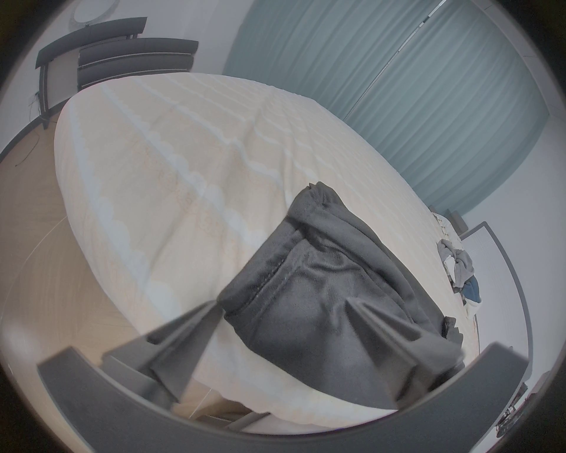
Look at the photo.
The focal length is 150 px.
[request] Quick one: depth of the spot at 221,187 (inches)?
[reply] Estimated at 5.0 in.
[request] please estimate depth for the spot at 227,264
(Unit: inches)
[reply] It's roughly 3.8 in from the lens.
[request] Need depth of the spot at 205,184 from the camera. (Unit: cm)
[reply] It's roughly 12.1 cm from the lens.
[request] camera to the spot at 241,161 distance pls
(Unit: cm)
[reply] Its depth is about 16.0 cm.
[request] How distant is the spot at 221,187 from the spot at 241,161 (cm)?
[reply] Somewhere around 5.1 cm.
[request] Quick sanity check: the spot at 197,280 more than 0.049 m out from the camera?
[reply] Yep
